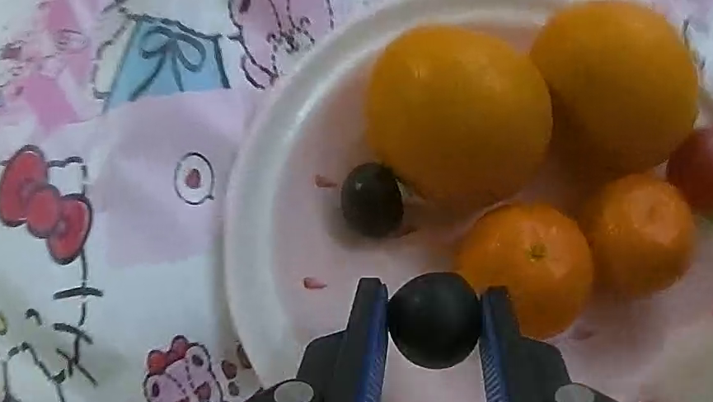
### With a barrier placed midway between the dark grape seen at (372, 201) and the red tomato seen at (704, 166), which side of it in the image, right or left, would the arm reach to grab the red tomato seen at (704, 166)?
right

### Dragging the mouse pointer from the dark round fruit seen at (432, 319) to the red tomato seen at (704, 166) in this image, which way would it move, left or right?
right

